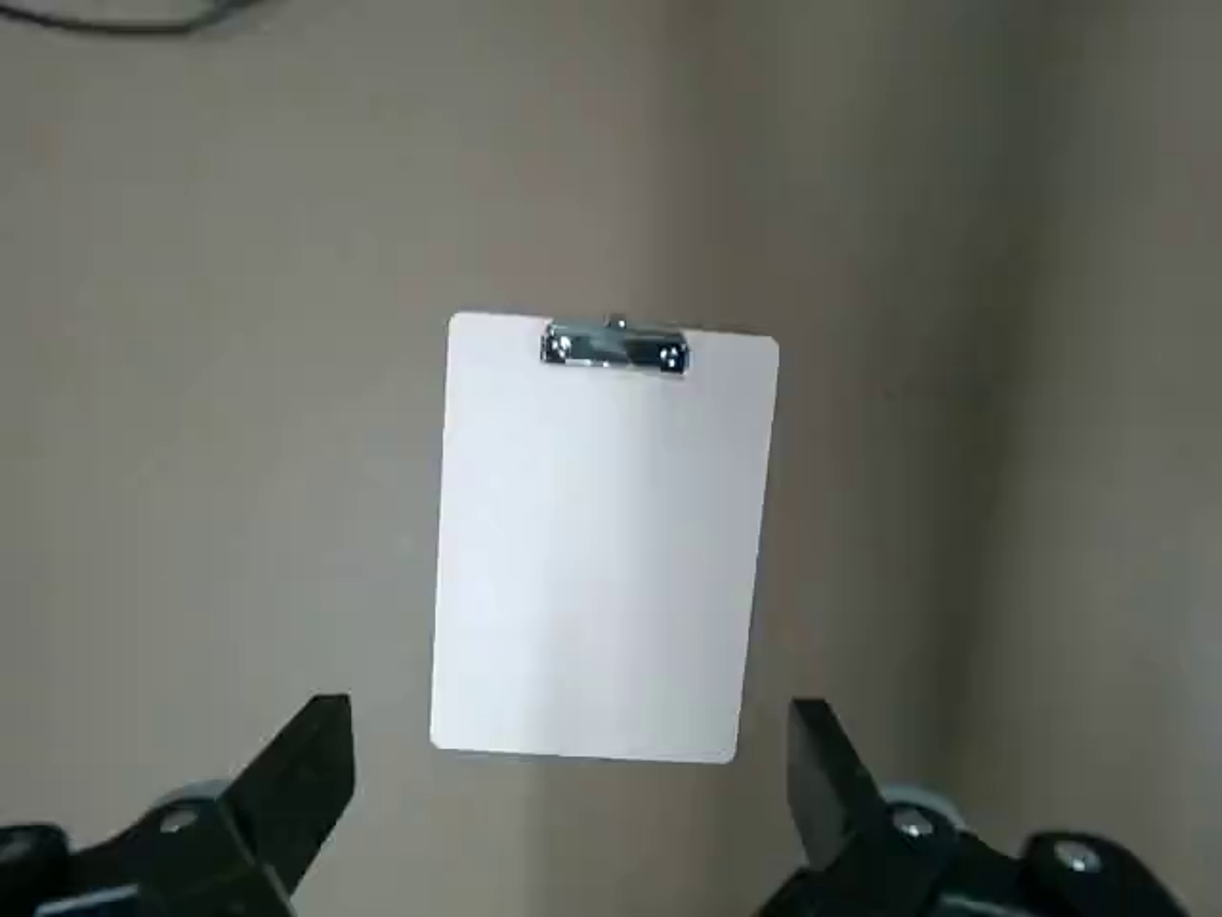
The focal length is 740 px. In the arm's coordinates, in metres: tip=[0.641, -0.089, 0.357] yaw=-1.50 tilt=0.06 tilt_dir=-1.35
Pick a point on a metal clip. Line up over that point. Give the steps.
Metal clip: pixel (617, 344)
Spot straight below the gripper: (580, 482)
Error right in the picture ~ 0.026 m
Error up in the picture ~ 0.092 m
Picture right, in the arm's axes = (cos(yaw), sin(yaw)) = (cos(-1.50), sin(-1.50)) = (0.071, -0.997)
Picture up, in the arm's axes = (-sin(yaw), cos(yaw)) = (0.997, 0.071)
Move = error right * picture right + error up * picture up = 0.026 * (0.071, -0.997) + 0.092 * (0.997, 0.071) = (0.094, -0.019) m
New position = tip + move = (0.641, -0.089) + (0.094, -0.019) = (0.735, -0.108) m
Distance to move = sqrt(0.094**2 + (-0.019)**2) = 0.096 m
Already lined up (within 0.02 m)? 0.096 >= 0.02, so no
